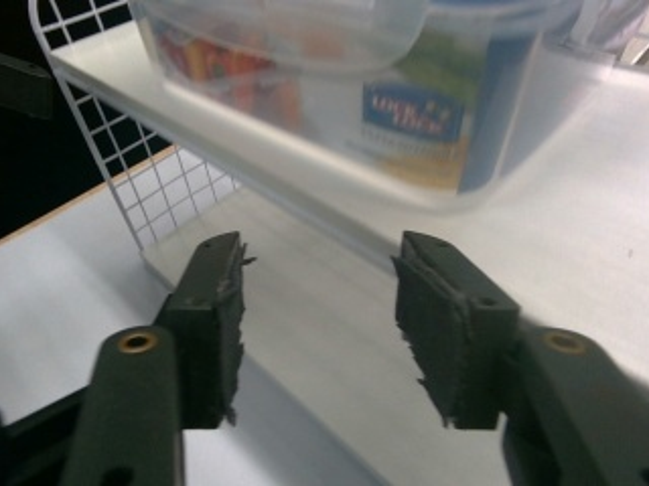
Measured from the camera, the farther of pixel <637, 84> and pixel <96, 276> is pixel <96, 276>.
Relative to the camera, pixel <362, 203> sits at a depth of 0.146 m.
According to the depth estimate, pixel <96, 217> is 0.465 m from the camera.
